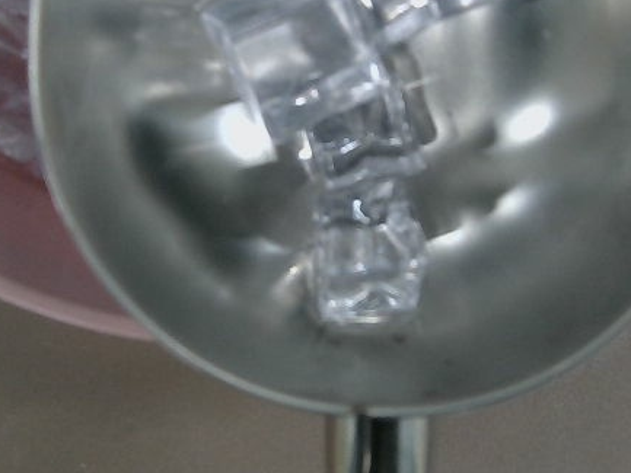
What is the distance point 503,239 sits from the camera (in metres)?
0.109

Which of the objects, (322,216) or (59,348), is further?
(59,348)

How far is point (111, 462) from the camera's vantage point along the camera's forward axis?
21.6cm

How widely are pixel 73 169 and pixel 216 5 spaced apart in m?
0.037

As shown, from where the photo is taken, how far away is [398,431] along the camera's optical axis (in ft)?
0.332

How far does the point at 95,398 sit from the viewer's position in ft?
0.702

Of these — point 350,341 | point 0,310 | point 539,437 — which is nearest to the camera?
point 350,341

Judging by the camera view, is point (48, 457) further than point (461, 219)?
Yes

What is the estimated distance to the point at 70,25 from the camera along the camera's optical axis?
10.2 cm

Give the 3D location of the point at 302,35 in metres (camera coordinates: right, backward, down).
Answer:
(-0.002, -0.111, -0.034)

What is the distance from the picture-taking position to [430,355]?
0.334 feet

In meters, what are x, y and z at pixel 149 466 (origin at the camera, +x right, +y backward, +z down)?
(-0.053, -0.218, 0.074)

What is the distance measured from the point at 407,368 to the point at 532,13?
2.42 inches

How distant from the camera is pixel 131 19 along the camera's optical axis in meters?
0.109

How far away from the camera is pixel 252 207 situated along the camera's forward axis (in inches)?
4.36

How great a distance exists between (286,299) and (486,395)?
33mm

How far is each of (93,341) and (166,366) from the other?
0.024 meters

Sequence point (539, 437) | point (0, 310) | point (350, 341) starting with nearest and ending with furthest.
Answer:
point (350, 341) → point (0, 310) → point (539, 437)

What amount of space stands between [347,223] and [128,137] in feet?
0.123

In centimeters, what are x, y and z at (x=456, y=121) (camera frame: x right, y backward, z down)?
(2.4, -11.4, -1.9)

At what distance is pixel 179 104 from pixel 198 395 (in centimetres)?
13.0

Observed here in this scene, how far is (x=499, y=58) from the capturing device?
113 mm

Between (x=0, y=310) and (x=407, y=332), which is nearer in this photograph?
(x=407, y=332)
